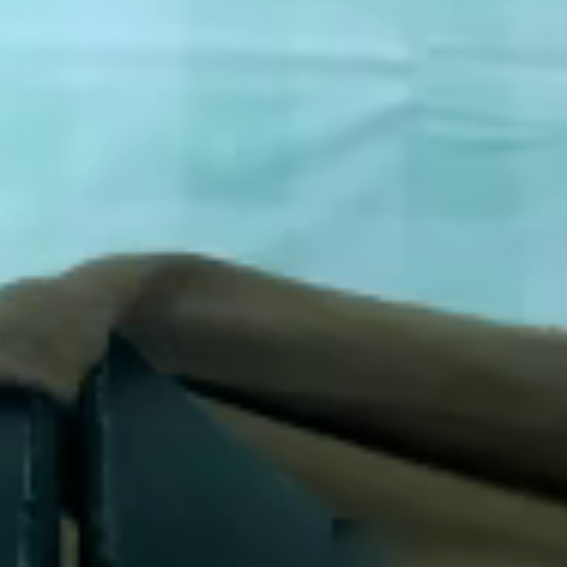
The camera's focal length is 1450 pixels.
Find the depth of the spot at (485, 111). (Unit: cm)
roughly 50.5 cm
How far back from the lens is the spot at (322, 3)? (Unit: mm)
roughly 499 mm
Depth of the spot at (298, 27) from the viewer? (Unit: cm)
roughly 49.6 cm
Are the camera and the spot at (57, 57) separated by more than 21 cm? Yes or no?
yes
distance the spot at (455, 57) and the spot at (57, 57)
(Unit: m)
roughly 0.137 m
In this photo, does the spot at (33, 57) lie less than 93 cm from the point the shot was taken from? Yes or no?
yes
